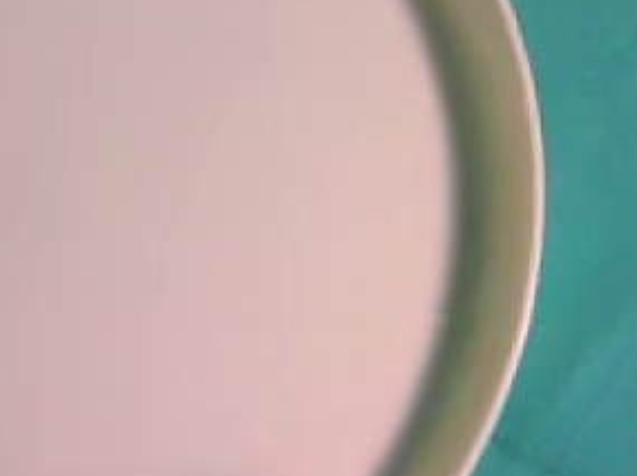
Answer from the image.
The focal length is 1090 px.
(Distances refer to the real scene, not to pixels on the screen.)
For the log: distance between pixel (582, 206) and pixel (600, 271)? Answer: roughly 1.4 cm
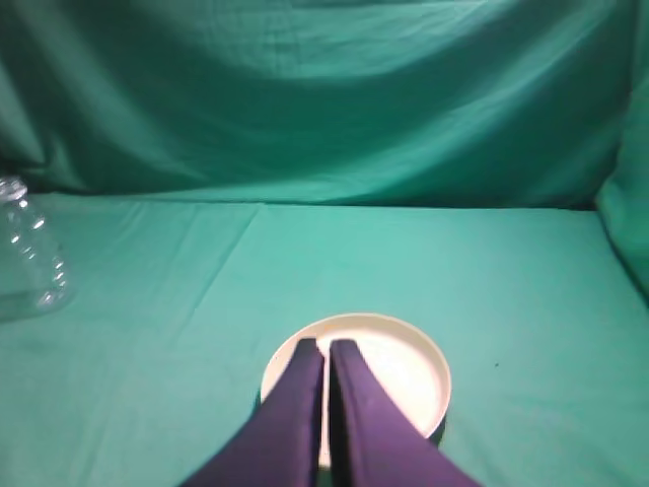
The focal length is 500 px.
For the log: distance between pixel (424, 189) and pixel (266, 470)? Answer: roughly 76.9 cm
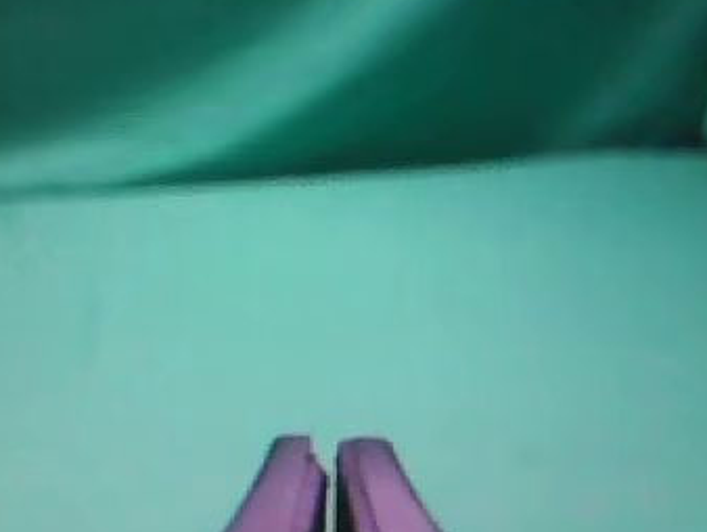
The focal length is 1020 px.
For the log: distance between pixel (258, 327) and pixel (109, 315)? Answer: roughly 9.1 cm
